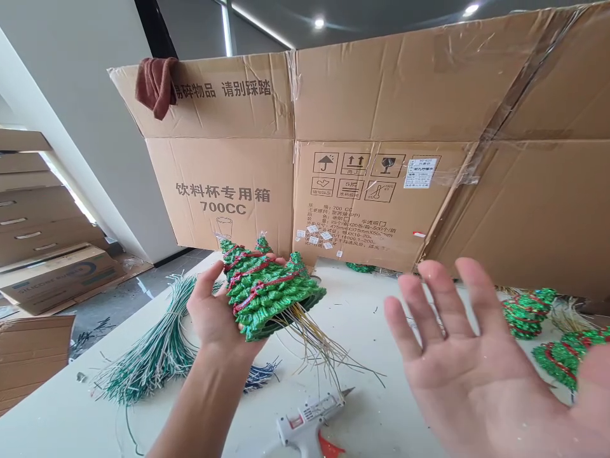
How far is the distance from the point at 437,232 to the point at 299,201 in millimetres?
377

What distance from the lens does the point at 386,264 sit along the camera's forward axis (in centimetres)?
61.8

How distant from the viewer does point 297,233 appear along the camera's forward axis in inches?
25.61

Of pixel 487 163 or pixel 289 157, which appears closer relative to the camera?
pixel 487 163

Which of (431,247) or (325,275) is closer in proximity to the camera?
(431,247)

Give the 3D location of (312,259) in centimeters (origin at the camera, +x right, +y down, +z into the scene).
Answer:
(2.4, 13.6, 68.7)

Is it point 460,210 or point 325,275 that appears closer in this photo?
point 460,210

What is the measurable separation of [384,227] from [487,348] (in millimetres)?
422

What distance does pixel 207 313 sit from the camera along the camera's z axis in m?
0.20

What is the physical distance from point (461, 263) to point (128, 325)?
673mm

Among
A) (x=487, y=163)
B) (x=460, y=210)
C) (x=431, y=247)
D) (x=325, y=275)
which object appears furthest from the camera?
(x=325, y=275)

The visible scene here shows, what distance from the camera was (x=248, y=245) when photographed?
2.352 feet

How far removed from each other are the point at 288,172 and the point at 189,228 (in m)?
0.47

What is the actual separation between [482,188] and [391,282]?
1.371ft

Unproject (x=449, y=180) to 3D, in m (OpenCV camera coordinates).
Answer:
(0.308, -0.137, 0.446)

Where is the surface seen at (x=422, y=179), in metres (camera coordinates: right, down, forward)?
(0.260, -0.145, 0.460)

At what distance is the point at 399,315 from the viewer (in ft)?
0.53

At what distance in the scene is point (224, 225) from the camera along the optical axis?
690 millimetres

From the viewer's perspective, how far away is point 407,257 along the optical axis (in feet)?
1.90

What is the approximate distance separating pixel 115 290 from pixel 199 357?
1.92m

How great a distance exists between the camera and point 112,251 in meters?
1.72

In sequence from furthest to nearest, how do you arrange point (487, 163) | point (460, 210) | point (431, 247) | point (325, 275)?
point (325, 275) → point (431, 247) → point (460, 210) → point (487, 163)

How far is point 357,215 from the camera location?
1.822 feet
